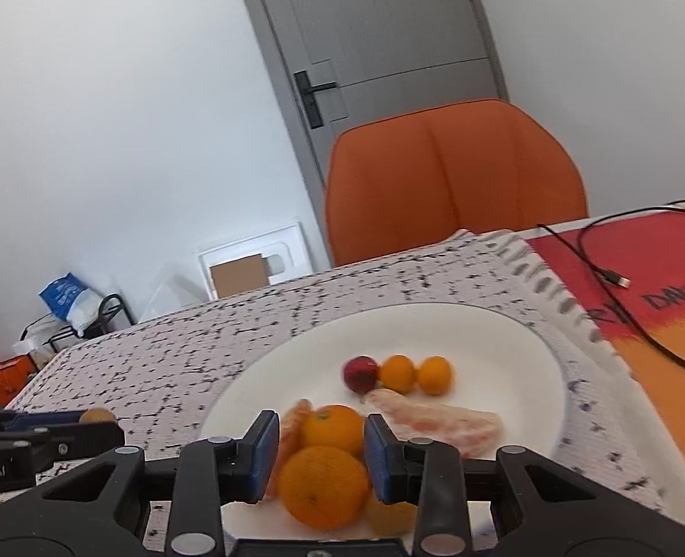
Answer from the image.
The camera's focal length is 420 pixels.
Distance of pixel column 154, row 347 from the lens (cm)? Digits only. 46
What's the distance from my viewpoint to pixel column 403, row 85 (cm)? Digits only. 152
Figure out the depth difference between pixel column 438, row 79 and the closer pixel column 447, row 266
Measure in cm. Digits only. 109
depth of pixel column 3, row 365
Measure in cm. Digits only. 190
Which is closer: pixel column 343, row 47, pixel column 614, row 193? pixel column 614, row 193
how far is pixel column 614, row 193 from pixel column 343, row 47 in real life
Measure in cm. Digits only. 109
